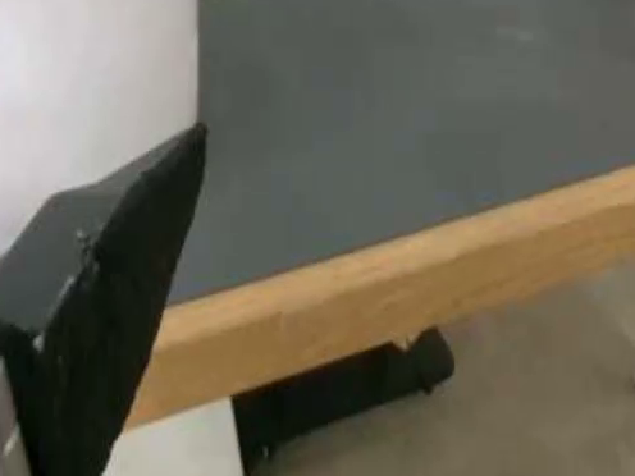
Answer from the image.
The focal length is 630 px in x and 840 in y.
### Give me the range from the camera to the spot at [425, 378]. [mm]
About 1316 millimeters.

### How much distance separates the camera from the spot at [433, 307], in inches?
About 9.3 inches.

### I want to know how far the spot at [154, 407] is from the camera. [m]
About 0.224 meters.

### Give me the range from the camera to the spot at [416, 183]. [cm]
About 26.8 centimeters.

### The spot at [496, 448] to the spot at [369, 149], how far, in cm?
About 99.4 centimeters.

